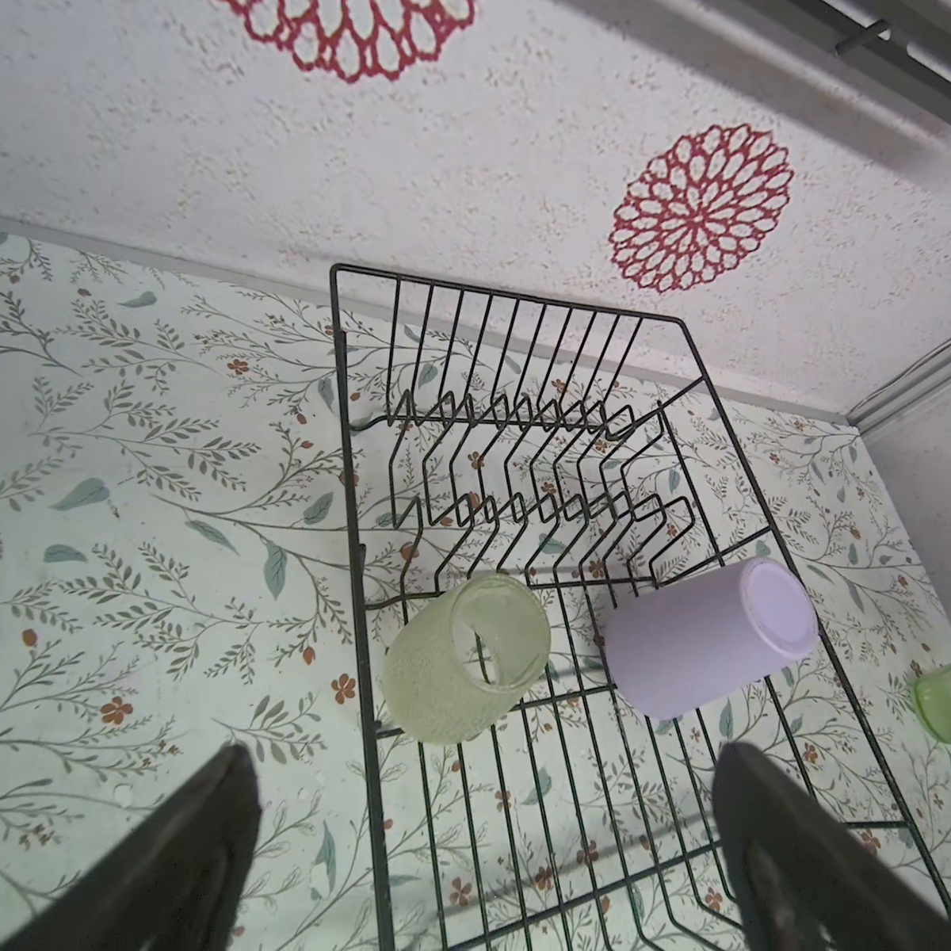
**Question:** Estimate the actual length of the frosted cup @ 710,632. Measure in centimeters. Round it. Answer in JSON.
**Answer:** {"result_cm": 15}

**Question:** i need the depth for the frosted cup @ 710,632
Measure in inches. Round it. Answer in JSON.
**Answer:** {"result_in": 13}

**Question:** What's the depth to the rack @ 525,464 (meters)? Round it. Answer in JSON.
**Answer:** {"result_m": 0.51}

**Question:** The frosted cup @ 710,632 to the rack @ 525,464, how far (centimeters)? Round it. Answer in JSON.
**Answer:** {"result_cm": 23}

